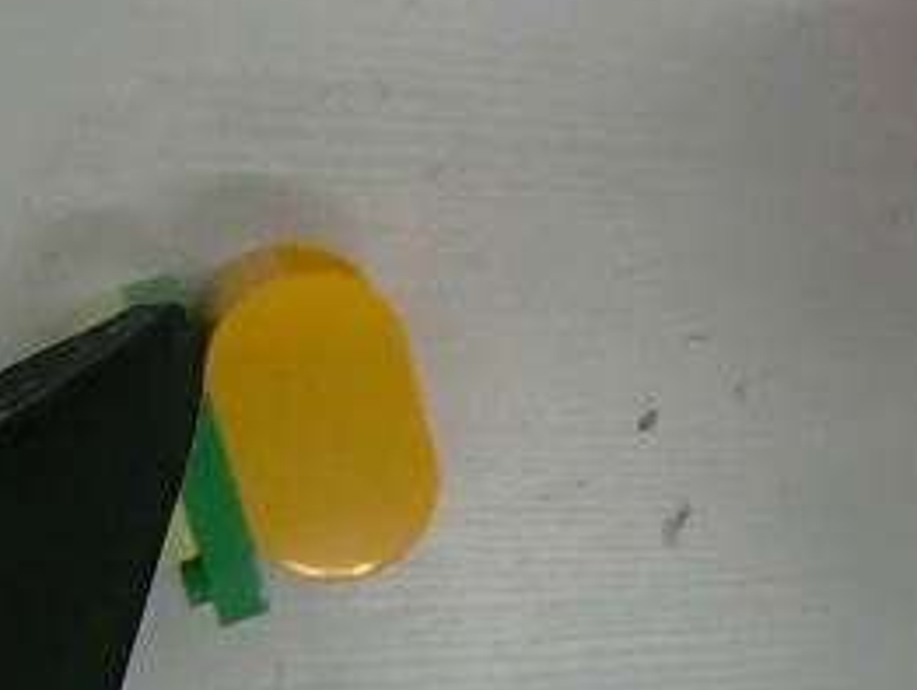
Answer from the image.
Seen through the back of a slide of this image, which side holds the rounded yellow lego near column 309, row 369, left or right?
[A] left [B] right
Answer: B
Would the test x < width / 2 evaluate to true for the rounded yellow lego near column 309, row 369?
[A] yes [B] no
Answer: A
